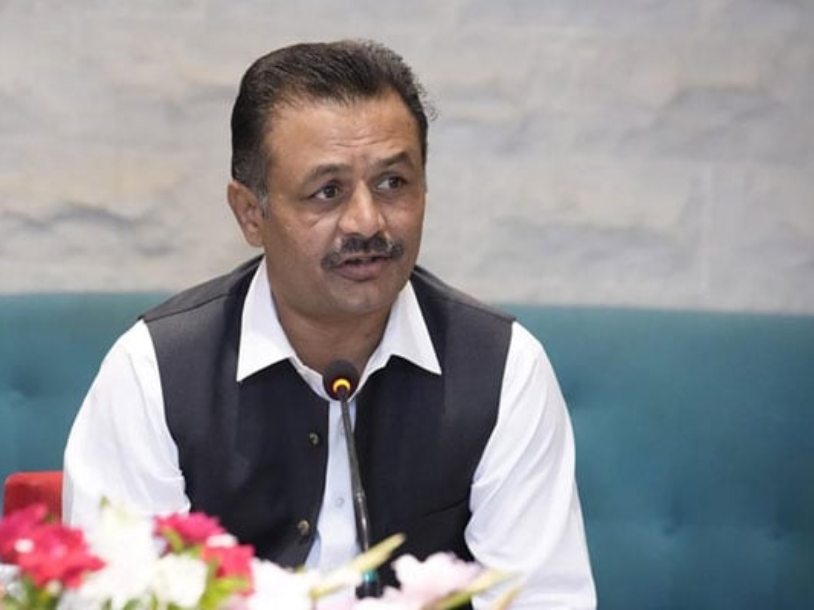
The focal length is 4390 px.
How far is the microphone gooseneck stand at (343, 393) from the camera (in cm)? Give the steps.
Endpoints: (339, 360), (363, 597)
True size ≈ 20.6 cm
Size in pixels = sqrt((363 - 339)^2 + (597 - 360)^2) = 238 px
Depth = focal length * true size / size in pixels = 4390 * 20.6 / 238 = 380.0 cm
